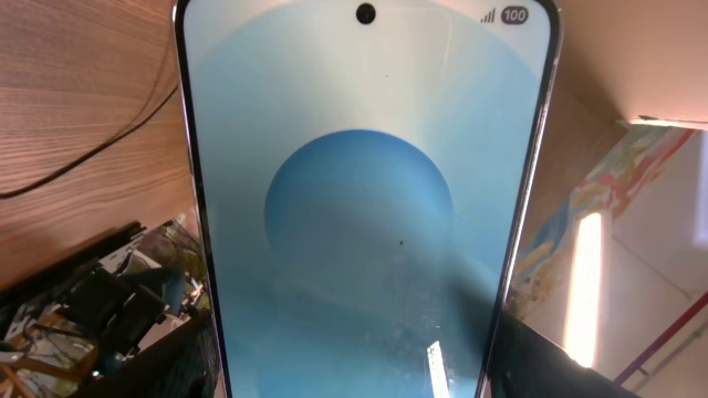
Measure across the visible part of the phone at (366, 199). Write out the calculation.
Actual size: about 7.0 cm
Endpoints: (196, 199), (526, 199)
Size in the image = 526 - 196 = 330 px
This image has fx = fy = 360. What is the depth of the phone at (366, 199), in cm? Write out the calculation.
Distance from the camera = focal length * actual size / size in the image = 360 * 7.0 / 330 = 7.6 cm
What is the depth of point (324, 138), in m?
0.073
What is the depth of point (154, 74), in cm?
39.0
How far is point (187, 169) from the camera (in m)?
0.673
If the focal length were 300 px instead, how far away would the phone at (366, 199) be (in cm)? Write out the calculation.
Distance from the camera = focal length * actual size / size in the image = 300 * 7.0 / 330 = 6.4 cm
